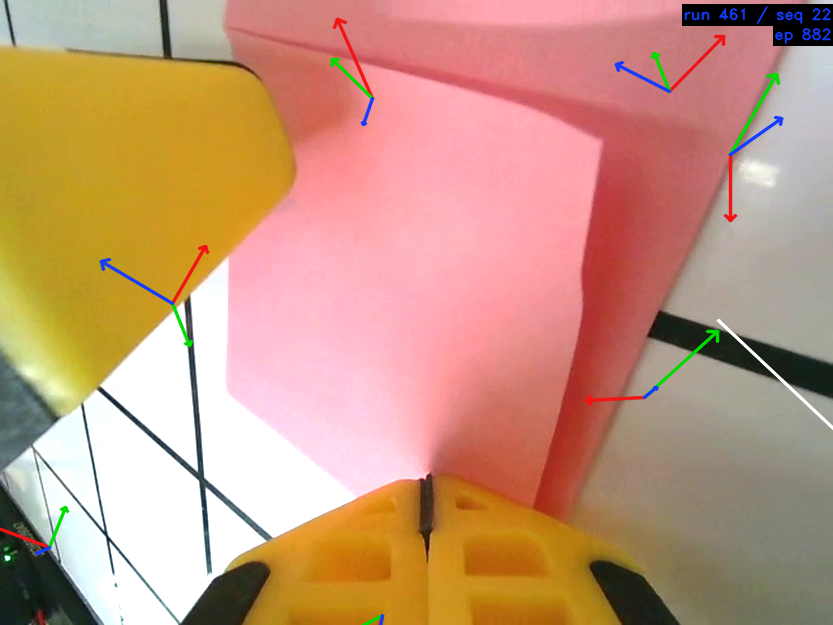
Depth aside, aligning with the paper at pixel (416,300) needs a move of 2 millimeters left and 34 millimeters up.
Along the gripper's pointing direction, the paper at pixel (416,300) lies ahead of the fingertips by 16 millimeters.
